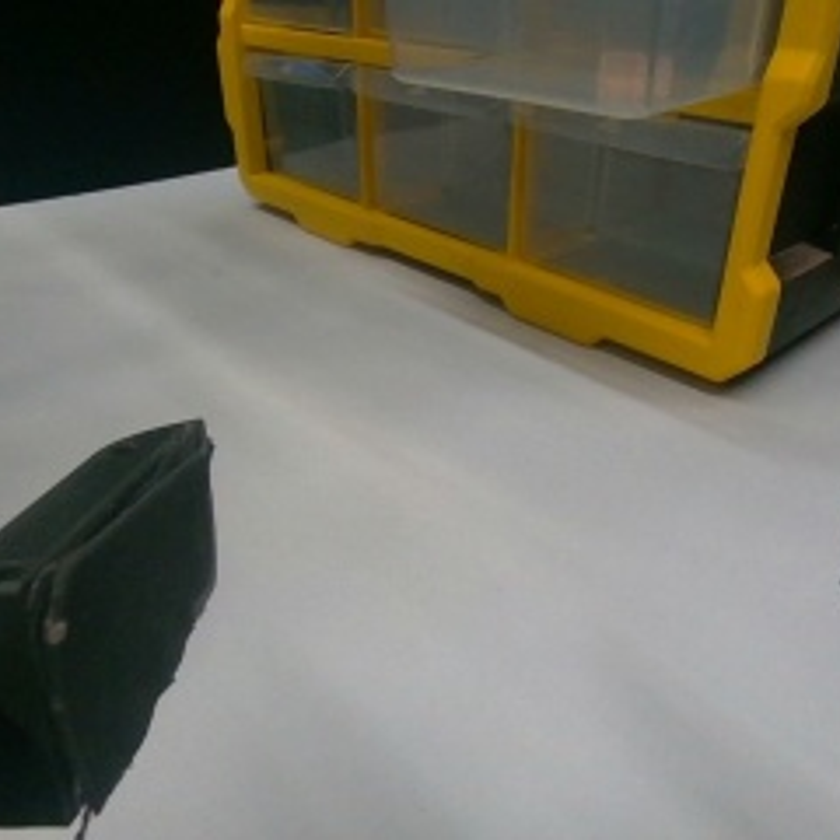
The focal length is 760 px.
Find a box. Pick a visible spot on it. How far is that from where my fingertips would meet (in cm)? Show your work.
Where the fingertips would meet: pixel (513, 463), depth ≈ 11.2 cm
Box: pixel (600, 57), depth ≈ 24.1 cm
Forward = object depth − fingertip depth = 24.1 − 11.2 = 12.9 cm
Right of the fingertips ≈ 3.8 cm
Down from the fingertips ≈ -12.1 cm
Distance = √(forward² + right² + down²) = √(12.9² + 3.8² + (-12.1)²) = 18.1 cm
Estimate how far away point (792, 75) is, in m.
0.256
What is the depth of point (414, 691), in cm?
19.4
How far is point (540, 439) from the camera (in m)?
0.295
